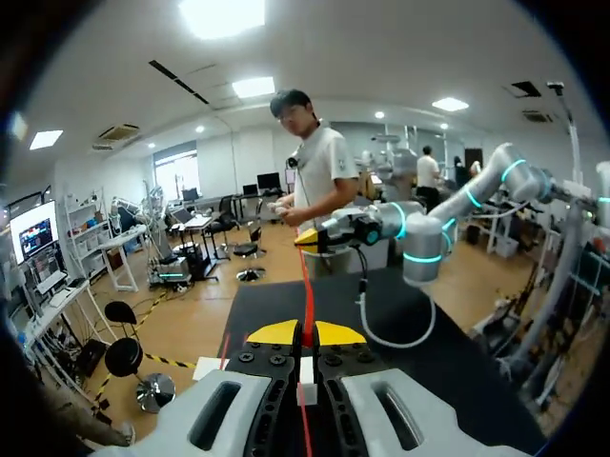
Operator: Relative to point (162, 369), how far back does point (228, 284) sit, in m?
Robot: 1.29
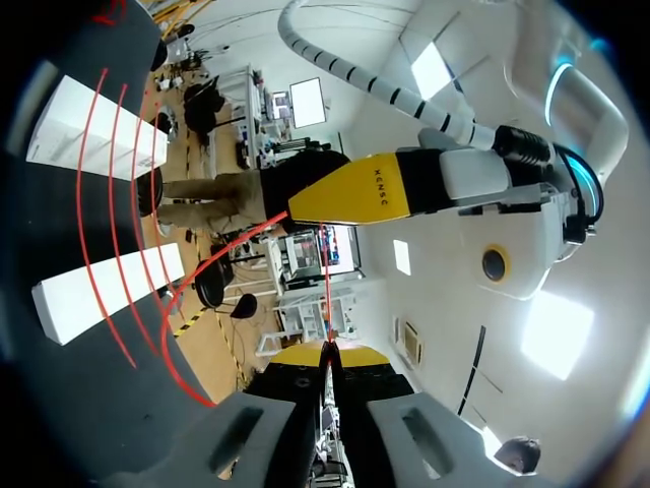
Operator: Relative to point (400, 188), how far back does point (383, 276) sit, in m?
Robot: 4.88
